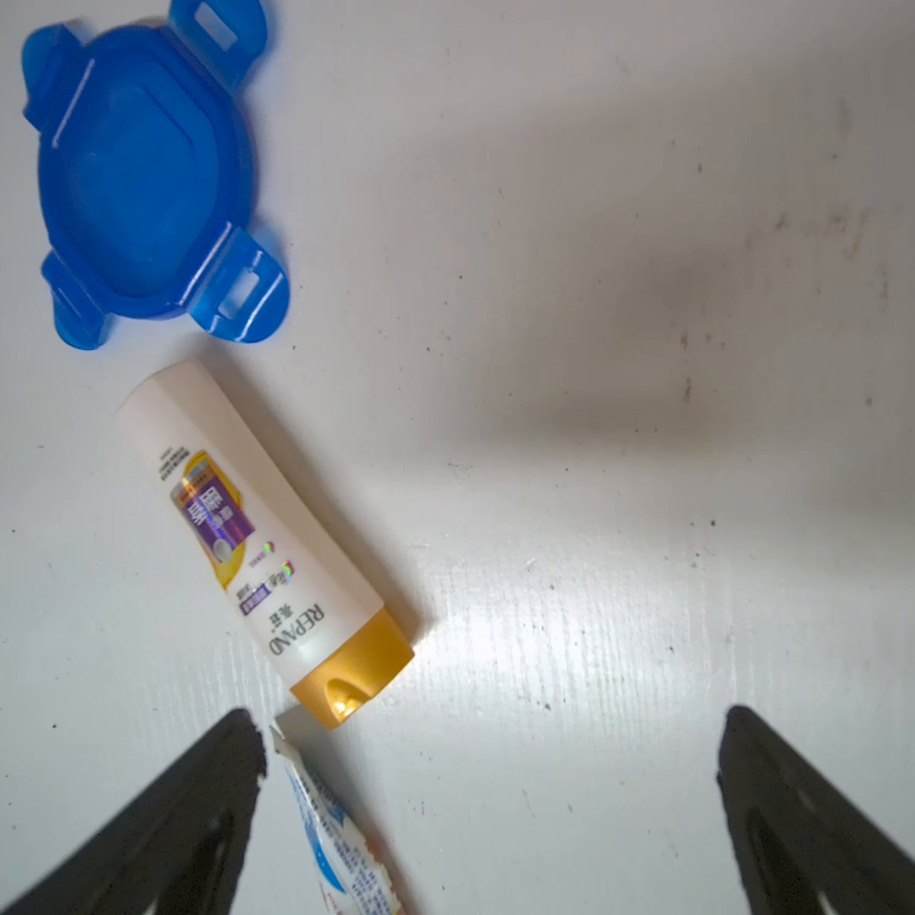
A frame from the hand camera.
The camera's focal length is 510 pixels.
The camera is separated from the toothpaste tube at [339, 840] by 7.3 inches.
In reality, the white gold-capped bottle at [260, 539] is 1.4 inches wide.
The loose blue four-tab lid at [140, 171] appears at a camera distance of 6.8 inches.
